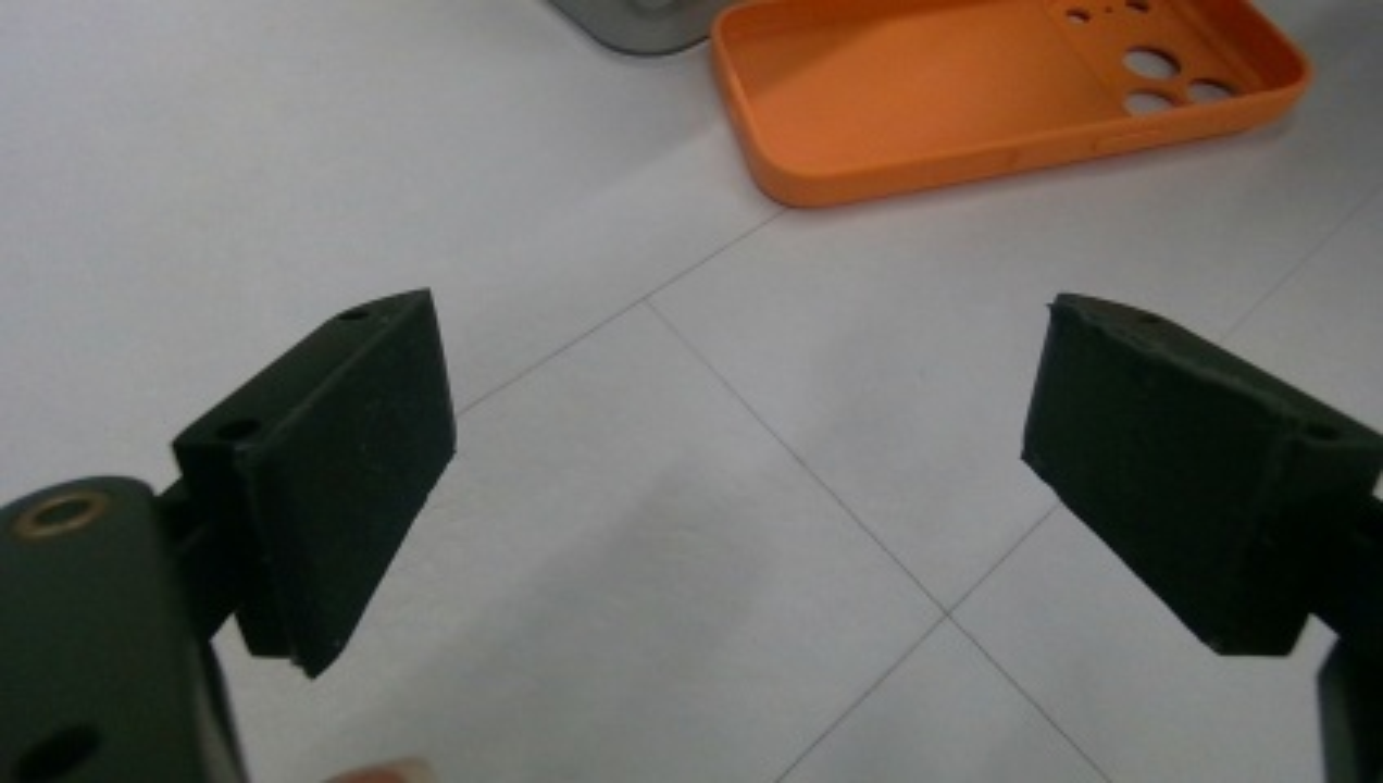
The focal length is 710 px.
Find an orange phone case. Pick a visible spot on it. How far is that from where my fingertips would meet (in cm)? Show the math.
Where the fingertips would meet: at (722, 361), depth ≈ 10.8 cm
Orange phone case: at (895, 96), depth ≈ 20.1 cm
Ahead = object depth - fingertip depth = 20.1 - 10.8 = 9.3 cm
Right of the fingertips ≈ 5.3 cm
Down from the fingertips ≈ -7.9 cm
Distance = √(ahead² + right² + down²) = √(9.3² + 5.3² + (-7.9)²) = 13.3 cm
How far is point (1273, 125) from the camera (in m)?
0.203
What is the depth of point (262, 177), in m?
0.184
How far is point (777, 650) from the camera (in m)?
0.127
